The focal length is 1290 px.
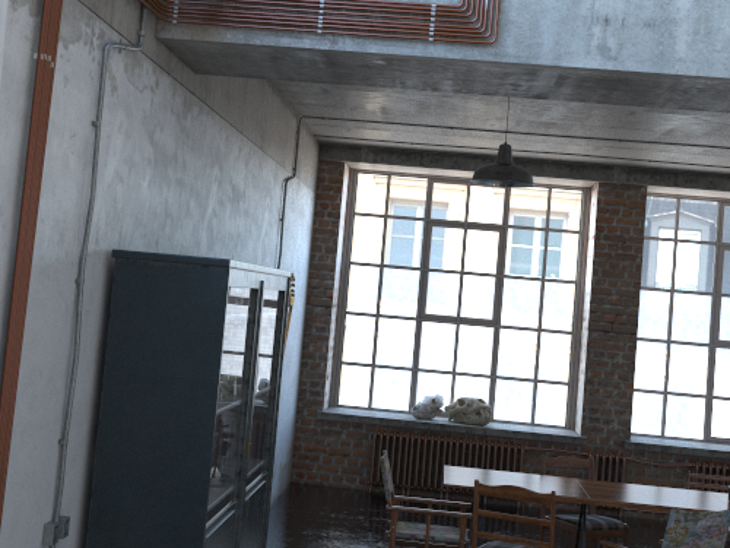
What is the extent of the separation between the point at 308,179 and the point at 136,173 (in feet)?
24.9

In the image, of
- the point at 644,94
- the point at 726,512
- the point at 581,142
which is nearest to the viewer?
the point at 644,94

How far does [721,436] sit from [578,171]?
3581 millimetres

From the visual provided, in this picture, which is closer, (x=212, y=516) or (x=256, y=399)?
(x=212, y=516)

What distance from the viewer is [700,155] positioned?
13.2m

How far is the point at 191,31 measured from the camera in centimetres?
665

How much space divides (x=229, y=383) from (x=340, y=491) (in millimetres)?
8199

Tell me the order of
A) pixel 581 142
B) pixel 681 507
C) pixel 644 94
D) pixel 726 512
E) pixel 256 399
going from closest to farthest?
pixel 644 94
pixel 256 399
pixel 726 512
pixel 681 507
pixel 581 142

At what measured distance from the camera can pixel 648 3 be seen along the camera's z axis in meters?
6.50

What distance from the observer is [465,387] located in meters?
15.6

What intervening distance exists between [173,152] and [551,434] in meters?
8.35

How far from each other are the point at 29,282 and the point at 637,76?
3313 millimetres

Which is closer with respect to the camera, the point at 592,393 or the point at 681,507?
the point at 681,507

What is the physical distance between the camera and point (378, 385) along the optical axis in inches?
618

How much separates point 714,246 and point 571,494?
293 inches

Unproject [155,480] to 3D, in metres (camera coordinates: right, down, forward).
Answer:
(-0.97, 0.95, 6.08)

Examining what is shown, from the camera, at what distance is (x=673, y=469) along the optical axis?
14.7 m

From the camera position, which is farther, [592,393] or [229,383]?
[592,393]

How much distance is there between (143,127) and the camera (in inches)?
261

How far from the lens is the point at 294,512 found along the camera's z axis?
13.0 meters

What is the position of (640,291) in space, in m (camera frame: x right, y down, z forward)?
(3.11, 0.19, 14.74)

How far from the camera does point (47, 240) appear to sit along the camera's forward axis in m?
5.23

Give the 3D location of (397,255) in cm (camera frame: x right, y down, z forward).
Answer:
(40, -23, 1570)
